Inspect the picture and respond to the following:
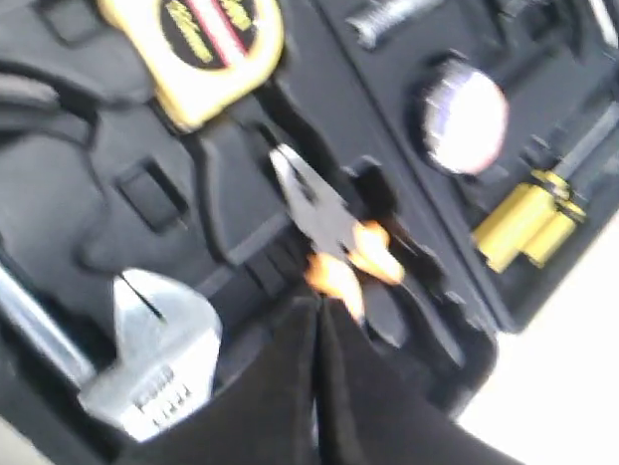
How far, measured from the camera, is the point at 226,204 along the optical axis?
0.196 meters

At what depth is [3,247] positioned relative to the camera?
0.523 ft

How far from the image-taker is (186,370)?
7.18 inches

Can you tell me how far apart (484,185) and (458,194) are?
0.97 inches

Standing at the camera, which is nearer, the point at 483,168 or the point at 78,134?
the point at 78,134

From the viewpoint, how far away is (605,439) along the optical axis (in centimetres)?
39.5

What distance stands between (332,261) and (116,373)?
100mm

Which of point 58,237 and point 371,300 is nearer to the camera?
point 58,237

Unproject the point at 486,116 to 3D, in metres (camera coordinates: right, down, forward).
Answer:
(0.091, -0.060, 0.254)

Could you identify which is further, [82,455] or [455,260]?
[455,260]

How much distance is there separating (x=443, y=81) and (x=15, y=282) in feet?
0.681

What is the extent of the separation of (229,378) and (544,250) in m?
0.213

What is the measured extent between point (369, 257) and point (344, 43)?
3.94 inches

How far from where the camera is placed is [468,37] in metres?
0.269

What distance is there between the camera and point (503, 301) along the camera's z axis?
28.1 centimetres

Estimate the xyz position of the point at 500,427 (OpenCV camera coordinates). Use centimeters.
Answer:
(12.4, 12.6, 32.8)

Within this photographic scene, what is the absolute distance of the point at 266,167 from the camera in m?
0.206

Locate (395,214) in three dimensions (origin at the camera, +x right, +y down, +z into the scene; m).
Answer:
(0.042, -0.009, 0.240)

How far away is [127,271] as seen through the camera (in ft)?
0.588

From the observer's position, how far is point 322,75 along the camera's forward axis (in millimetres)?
218

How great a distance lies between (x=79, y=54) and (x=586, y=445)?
42.3cm
